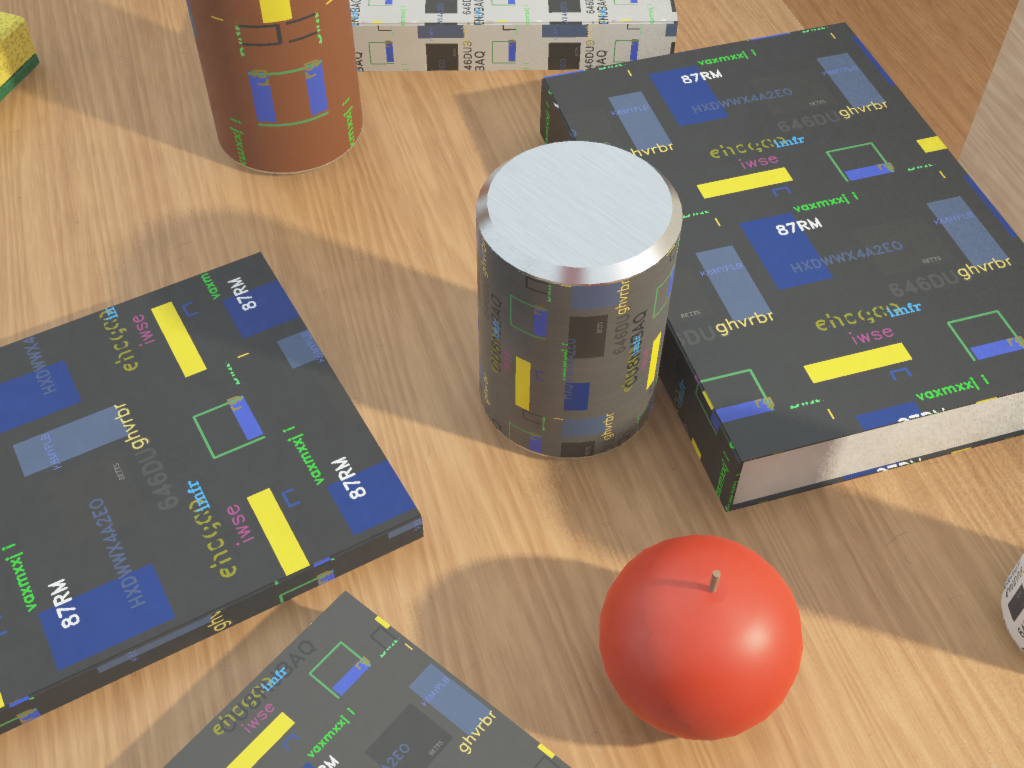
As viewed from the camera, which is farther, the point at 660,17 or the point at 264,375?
the point at 660,17

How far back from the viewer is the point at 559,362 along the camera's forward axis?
44.1 cm

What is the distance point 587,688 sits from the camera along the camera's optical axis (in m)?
0.429

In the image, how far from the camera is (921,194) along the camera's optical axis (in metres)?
0.544

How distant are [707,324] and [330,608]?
0.190 metres

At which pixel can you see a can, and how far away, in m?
(573,295), 0.413 m

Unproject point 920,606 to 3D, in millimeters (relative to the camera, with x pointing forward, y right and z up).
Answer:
(451, 153, -83)

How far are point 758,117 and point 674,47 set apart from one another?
0.092m

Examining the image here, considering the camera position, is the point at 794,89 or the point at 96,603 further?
the point at 794,89

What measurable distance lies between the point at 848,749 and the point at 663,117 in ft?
0.996

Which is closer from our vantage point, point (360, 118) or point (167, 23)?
point (360, 118)

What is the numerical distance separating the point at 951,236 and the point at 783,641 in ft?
0.756

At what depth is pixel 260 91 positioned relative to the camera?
55.6 cm

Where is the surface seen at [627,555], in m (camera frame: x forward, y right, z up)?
(0.464, 0.045, -0.066)

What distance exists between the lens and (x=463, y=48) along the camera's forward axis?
64.4cm

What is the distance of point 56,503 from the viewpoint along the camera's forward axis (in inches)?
18.09

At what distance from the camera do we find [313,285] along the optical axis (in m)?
0.553

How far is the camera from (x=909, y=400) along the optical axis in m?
0.469
